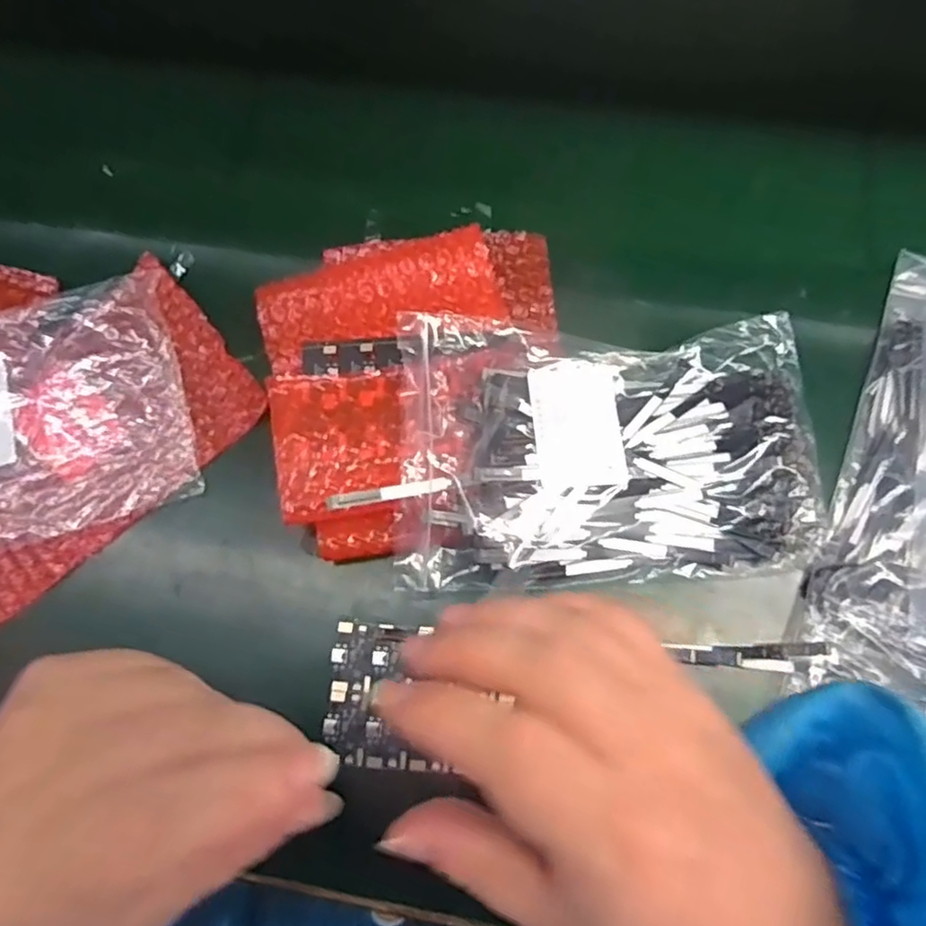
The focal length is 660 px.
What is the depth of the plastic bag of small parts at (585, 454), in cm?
36.3
